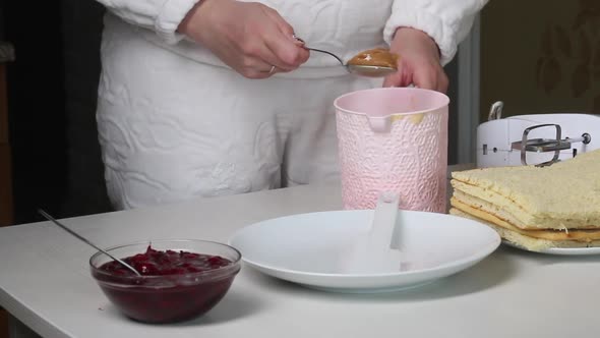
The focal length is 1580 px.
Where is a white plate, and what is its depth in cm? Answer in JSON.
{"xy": [339, 230], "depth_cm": 183.6}
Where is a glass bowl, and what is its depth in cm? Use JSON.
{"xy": [168, 286], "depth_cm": 154.5}
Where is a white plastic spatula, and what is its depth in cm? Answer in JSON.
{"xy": [376, 242], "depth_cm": 173.4}
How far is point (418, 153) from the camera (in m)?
1.869
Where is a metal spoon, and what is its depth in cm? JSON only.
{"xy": [85, 240], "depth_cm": 163.0}
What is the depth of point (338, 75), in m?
2.304
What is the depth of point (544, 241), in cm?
174.9
